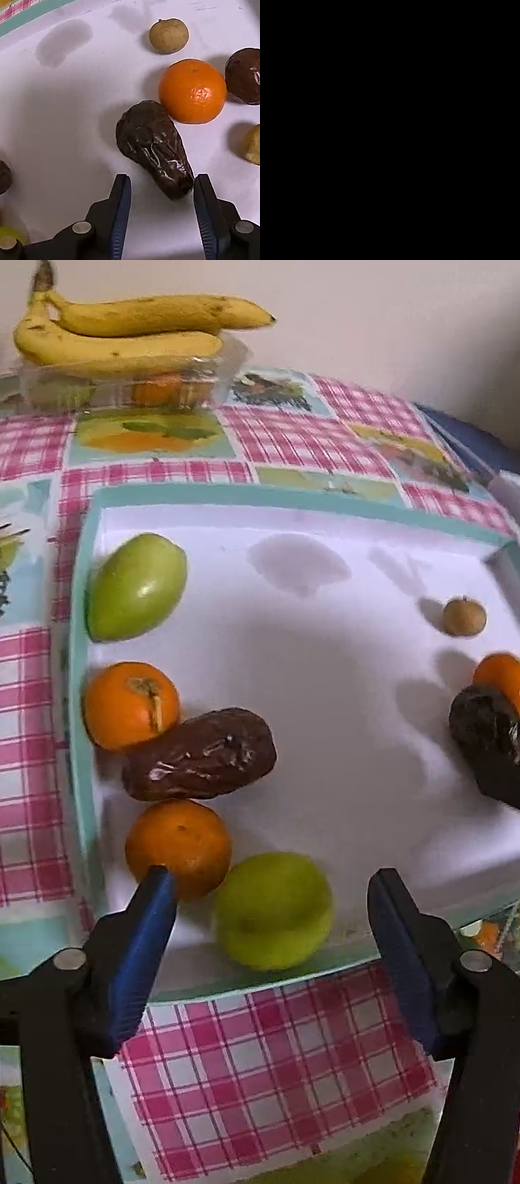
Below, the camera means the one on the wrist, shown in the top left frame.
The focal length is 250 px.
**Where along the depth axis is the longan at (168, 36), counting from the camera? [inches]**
6.1 in.

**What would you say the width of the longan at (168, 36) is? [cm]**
2.7 cm.

